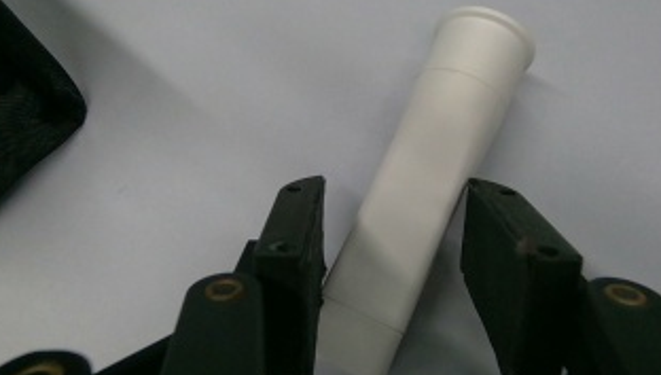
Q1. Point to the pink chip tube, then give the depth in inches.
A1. Not in this picture

